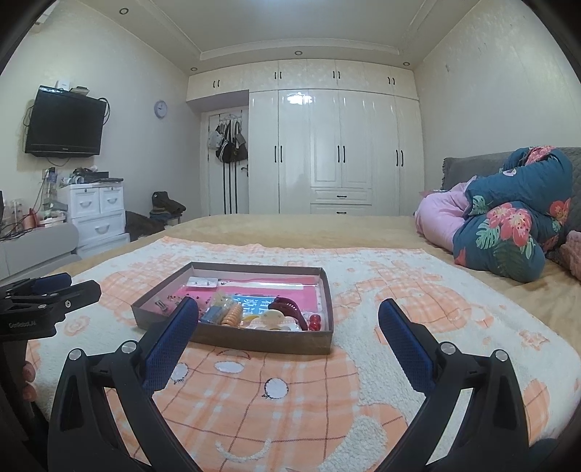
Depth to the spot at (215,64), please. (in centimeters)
Maybe 233.8 cm.
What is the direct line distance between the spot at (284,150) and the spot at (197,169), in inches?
Estimated: 60.0 in.
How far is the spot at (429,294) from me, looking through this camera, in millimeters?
About 374 mm from the camera.
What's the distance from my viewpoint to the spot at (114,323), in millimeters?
Its depth is about 265 mm.
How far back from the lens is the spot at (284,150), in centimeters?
Estimated at 269.1 cm.
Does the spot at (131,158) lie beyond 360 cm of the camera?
no
